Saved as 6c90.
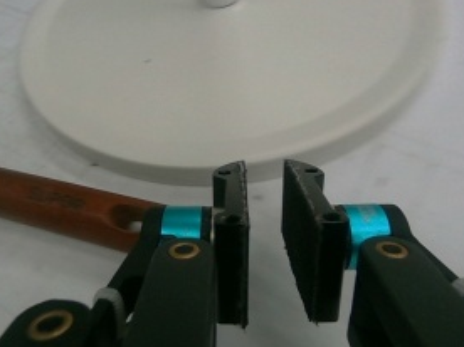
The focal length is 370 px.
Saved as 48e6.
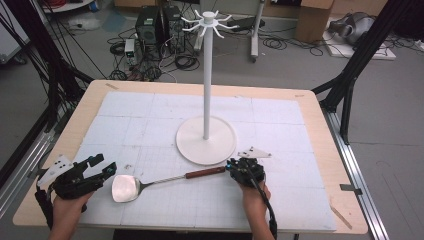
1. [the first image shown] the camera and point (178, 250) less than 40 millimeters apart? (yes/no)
no
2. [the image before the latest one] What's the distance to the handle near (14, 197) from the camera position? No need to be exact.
124 millimeters
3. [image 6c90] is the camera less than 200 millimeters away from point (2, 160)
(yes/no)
yes
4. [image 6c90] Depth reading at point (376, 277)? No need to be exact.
61 millimeters
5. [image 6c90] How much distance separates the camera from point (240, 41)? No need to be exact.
167 millimeters
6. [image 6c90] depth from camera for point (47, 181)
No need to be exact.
126 millimeters
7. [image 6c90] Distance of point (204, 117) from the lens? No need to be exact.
142 millimeters
